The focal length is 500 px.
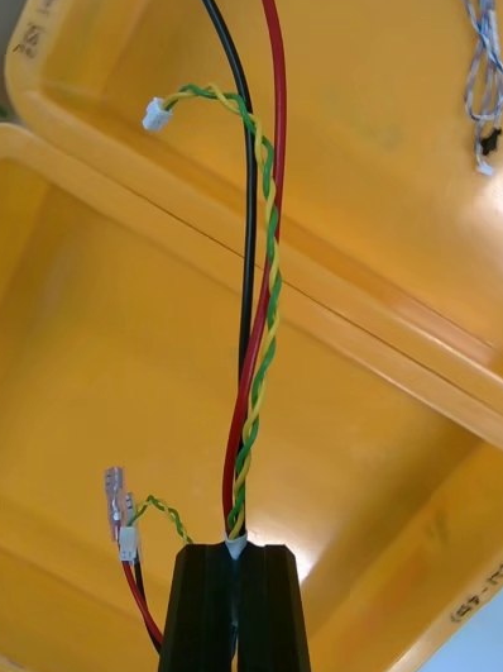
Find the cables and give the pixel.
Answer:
[250,247]

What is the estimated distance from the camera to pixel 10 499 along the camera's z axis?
13.67 inches

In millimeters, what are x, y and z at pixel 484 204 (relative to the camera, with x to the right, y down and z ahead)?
(127, -72, 271)

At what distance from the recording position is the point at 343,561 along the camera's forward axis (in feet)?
1.159

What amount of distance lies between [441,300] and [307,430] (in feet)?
0.374

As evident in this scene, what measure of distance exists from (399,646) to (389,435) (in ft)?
0.393

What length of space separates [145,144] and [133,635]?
34.0cm

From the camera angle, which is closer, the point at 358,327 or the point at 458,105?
the point at 358,327

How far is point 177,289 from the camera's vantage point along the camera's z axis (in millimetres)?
294

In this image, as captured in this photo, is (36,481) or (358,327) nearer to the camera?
(358,327)

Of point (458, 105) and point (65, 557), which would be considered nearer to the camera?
point (458, 105)

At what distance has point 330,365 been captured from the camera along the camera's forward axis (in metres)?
0.306

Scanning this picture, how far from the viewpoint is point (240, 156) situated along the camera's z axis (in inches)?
10.57

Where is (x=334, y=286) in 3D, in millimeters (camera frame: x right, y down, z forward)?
(37, -22, 225)

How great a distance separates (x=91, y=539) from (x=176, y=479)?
8.2cm

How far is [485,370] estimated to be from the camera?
0.236m

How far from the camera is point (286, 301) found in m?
0.228

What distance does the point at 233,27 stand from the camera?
24.9cm
